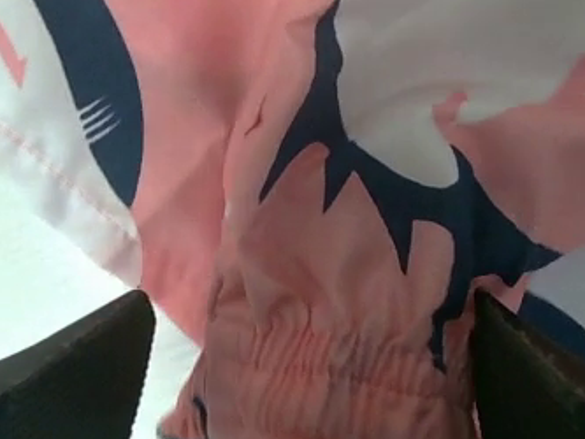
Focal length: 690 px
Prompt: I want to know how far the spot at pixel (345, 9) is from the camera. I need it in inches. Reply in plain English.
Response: The spot at pixel (345, 9) appears at a camera distance of 5.7 inches.

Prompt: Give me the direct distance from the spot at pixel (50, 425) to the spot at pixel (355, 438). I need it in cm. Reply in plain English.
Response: The direct distance between the spot at pixel (50, 425) and the spot at pixel (355, 438) works out to 5.4 centimeters.

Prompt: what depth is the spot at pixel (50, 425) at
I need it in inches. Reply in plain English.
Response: Along the camera's viewing axis, the spot at pixel (50, 425) is 4.0 inches out.

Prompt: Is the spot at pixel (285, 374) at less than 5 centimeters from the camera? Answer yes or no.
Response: No

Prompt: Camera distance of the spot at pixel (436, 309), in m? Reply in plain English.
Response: Seen from the camera, the spot at pixel (436, 309) lies at a depth of 0.129 meters.

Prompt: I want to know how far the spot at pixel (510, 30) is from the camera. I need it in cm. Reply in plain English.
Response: The spot at pixel (510, 30) lies at roughly 14.7 centimeters from the camera.

